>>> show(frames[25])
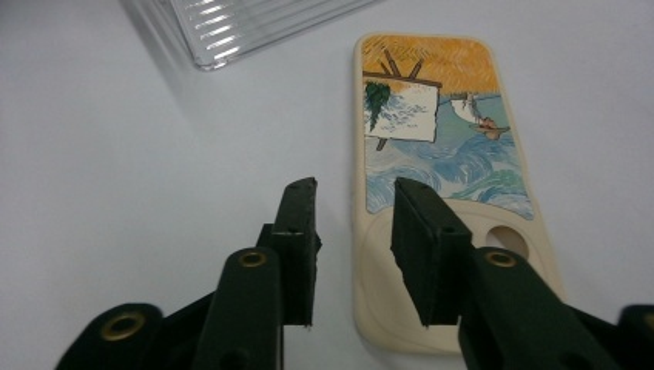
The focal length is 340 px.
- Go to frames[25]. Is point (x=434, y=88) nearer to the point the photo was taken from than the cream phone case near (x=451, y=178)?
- no
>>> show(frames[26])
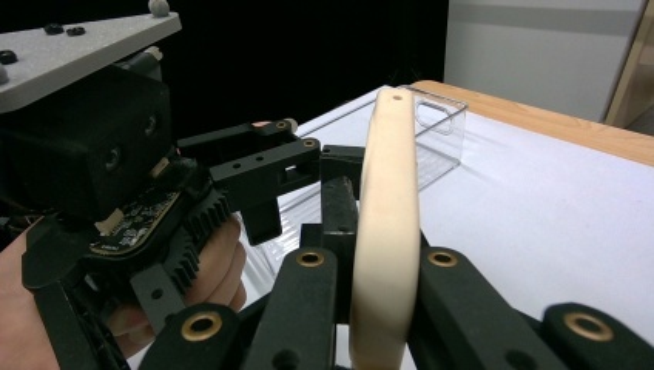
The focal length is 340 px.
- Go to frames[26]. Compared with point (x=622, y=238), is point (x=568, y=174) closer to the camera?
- no
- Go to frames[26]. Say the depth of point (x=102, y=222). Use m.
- Approximately 0.093 m.
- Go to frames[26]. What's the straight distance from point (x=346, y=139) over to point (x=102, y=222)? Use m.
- About 0.398 m apart.
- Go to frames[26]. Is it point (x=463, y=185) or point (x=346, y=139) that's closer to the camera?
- Point (x=463, y=185) is the nearer one.
